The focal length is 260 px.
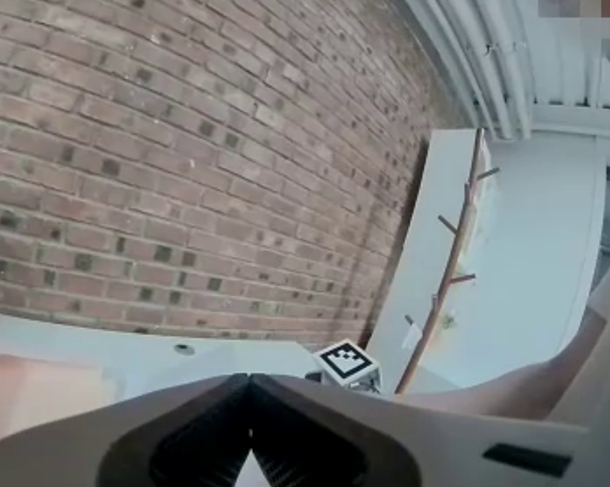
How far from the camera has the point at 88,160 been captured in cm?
44.4

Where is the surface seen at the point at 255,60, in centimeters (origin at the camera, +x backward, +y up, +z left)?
(-66.6, 53.2, 12.5)

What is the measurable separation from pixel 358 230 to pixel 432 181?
20.43 inches

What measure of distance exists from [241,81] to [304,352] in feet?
2.954

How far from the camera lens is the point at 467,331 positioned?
1.601 meters

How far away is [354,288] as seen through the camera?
1.240 metres

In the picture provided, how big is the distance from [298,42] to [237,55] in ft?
0.820

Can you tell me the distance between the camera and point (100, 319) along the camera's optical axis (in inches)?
20.66

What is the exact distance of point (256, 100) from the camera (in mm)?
701

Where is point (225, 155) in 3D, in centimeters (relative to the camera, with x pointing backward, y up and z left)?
(-67.3, 24.3, 21.1)

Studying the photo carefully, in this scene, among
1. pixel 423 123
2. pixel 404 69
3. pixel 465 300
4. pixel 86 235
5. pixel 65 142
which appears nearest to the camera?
pixel 65 142

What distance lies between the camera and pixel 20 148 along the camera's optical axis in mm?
334

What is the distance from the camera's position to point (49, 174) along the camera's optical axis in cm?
39.1

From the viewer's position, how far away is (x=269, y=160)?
30.42 inches

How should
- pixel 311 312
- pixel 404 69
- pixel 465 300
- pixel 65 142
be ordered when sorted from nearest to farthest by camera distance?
pixel 65 142
pixel 311 312
pixel 404 69
pixel 465 300

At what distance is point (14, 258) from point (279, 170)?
2.463ft

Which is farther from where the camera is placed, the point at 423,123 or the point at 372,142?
the point at 423,123

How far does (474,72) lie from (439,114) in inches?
19.26

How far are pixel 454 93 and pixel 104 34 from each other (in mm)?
2109

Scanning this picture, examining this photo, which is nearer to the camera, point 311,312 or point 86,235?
point 86,235

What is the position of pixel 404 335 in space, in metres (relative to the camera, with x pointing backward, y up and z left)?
(-1.221, -0.431, -0.478)

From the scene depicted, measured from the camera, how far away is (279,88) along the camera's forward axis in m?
0.743

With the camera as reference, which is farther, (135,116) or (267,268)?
(267,268)
